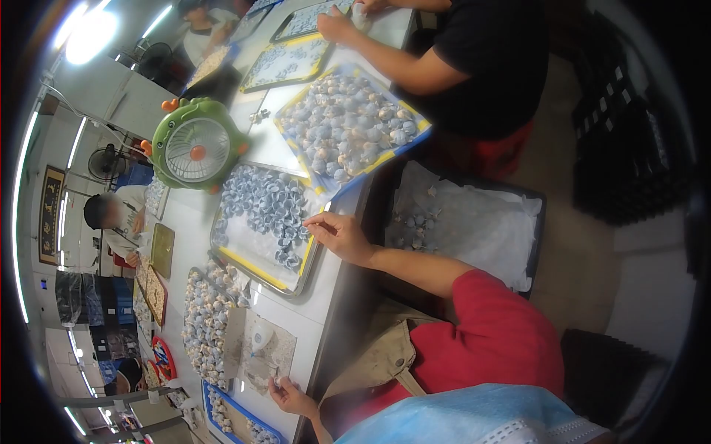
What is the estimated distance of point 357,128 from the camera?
0.41 metres

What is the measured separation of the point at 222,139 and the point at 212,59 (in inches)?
29.17

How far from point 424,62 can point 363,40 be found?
158 millimetres

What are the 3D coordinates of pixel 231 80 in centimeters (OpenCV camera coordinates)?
(-48.0, -54.2, 64.6)

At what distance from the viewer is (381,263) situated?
1.251 feet

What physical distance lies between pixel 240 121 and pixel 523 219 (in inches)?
36.95

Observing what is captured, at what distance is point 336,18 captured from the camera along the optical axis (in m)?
0.40

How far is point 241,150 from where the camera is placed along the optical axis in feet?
1.86

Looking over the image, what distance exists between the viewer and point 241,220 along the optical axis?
0.54m

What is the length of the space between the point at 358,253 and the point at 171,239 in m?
0.84

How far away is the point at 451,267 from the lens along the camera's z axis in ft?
1.24

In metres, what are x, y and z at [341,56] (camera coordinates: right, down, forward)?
(-0.042, -0.469, 0.516)

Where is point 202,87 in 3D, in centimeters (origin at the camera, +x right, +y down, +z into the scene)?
(-62.1, -54.3, 63.2)

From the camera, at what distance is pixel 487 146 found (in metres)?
0.68

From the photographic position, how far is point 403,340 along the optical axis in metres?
0.30

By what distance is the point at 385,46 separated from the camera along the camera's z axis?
40.2cm
